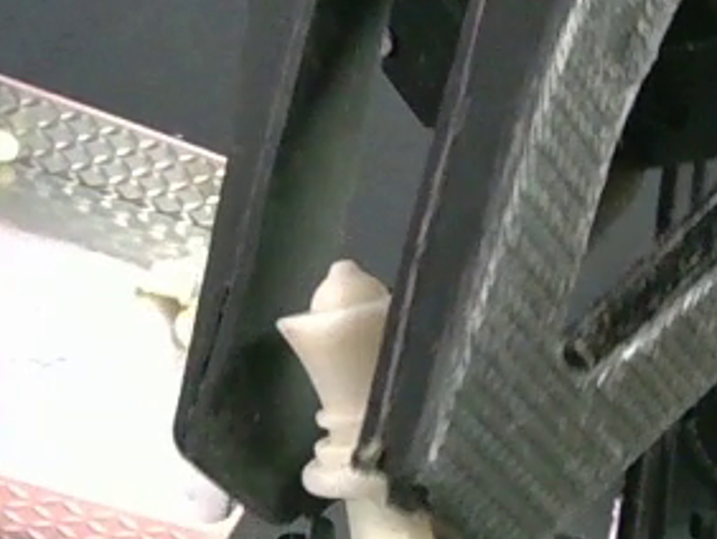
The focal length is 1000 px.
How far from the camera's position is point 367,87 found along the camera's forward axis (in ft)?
0.337

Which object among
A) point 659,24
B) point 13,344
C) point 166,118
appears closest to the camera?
point 659,24

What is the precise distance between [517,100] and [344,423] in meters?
0.032

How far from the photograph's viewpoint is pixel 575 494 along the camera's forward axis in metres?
0.079

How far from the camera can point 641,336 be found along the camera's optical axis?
8.1cm

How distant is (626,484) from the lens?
46.3 cm

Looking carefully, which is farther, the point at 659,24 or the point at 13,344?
the point at 13,344

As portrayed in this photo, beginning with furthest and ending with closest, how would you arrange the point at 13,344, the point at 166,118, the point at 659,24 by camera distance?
the point at 166,118
the point at 13,344
the point at 659,24

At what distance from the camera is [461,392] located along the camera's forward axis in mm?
70

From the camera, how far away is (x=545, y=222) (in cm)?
7.3

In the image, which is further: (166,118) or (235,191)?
(166,118)

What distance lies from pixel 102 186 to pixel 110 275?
0.156 ft

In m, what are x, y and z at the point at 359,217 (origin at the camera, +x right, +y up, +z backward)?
(0.001, 0.027, -0.513)

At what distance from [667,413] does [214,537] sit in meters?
0.268

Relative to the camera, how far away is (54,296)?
16.54 inches

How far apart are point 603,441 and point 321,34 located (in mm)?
48

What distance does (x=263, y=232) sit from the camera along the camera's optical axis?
0.300 ft

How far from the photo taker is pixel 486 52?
75 millimetres

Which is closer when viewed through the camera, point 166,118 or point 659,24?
point 659,24

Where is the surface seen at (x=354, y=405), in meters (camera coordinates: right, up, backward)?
(0.000, -0.012, -0.086)

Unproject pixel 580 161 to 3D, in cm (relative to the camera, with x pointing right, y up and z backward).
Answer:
(1.7, 0.8, -7.4)

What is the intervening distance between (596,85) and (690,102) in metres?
0.050

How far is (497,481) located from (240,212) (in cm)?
3.5
